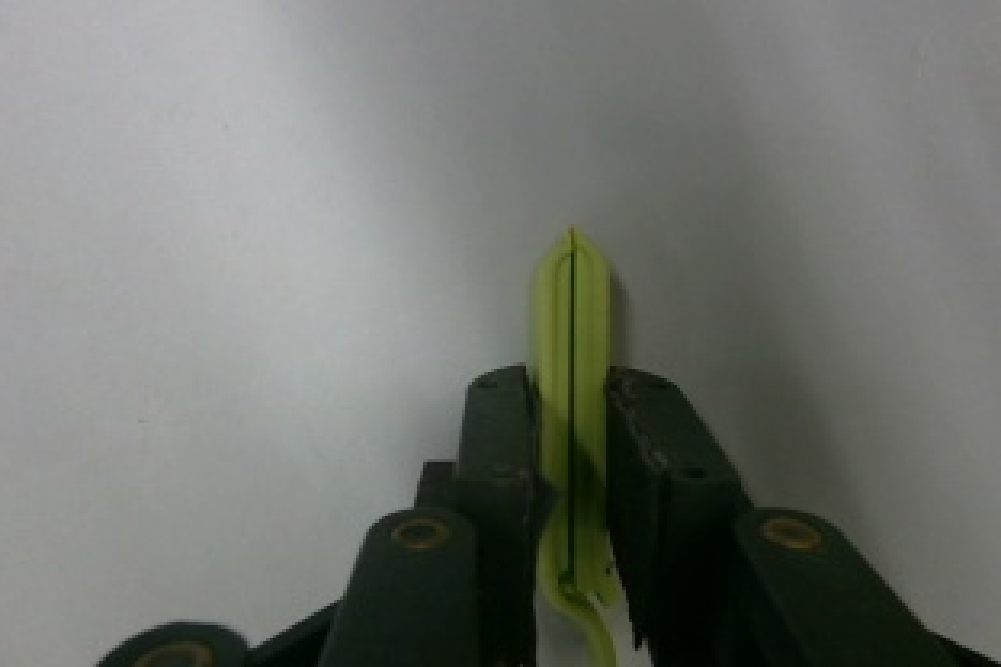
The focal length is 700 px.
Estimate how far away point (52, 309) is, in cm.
10.6
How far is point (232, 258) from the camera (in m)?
0.11
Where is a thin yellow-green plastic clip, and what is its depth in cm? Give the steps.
Location: (569, 367)
Opposite edges: (567, 235), (578, 623)
Span in the image = √((578 − 567)² + (623 − 235)²) = 388 px
True span ≈ 5.0 cm
Distance = focal length × true span / span in the image = 700 × 5.0 / 388 = 9.0 cm
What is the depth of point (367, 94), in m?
0.11
